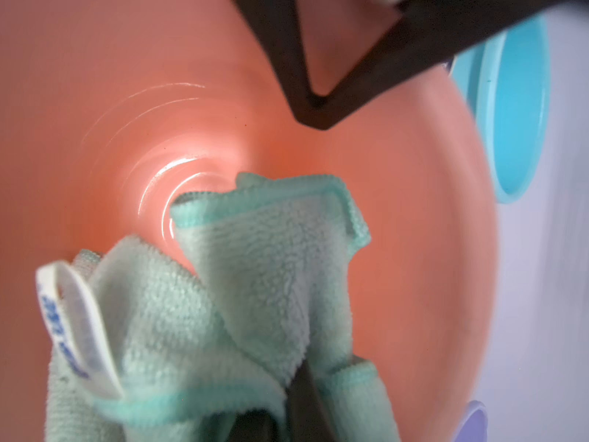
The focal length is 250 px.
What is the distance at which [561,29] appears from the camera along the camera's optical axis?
41.9 cm

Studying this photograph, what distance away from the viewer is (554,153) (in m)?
0.433

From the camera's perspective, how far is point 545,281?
0.449 metres

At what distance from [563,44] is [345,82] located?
22.70 inches

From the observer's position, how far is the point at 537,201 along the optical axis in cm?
45.0

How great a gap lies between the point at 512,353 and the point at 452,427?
524mm

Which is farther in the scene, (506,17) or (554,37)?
(554,37)

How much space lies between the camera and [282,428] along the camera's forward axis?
2.55 inches

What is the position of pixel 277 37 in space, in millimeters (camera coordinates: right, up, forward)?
(-5, 46, 66)

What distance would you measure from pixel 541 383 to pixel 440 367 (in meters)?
0.541

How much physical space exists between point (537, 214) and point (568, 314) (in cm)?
15.4

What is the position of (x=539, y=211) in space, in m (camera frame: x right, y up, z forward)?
(0.413, 0.016, 0.449)

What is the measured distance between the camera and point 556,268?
438mm

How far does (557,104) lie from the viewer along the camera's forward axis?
1.403 feet

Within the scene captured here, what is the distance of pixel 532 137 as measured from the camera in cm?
38.4

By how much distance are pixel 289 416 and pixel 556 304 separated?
22.76 inches

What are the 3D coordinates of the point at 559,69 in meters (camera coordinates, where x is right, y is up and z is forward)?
(0.425, 0.228, 0.424)

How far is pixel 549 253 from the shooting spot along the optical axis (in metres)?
0.444

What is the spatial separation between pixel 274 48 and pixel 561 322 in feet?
1.992
